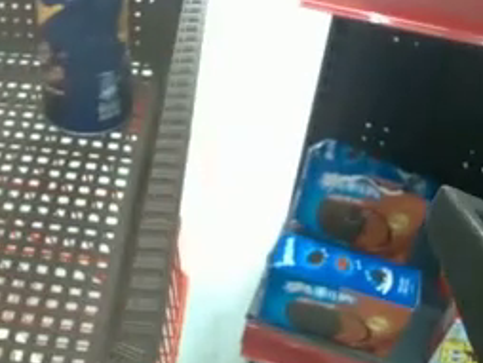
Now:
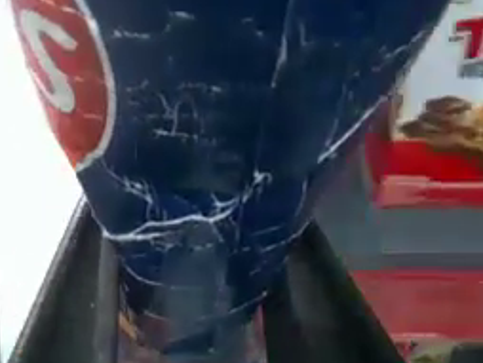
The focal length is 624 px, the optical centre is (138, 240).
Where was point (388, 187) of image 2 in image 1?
out of view
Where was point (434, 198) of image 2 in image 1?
out of view
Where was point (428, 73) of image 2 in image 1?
out of view
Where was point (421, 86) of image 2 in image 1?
out of view
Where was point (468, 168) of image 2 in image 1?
out of view
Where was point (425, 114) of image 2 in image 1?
out of view
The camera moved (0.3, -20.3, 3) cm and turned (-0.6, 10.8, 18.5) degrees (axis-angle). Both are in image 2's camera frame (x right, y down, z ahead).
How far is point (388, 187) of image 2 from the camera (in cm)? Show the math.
Match in image 1: out of view, so can't triangulate
Depth by eye ~ 31.3 cm
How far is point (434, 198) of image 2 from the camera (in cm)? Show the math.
Match in image 1: out of view, so can't triangulate
Depth by eye ~ 31.7 cm
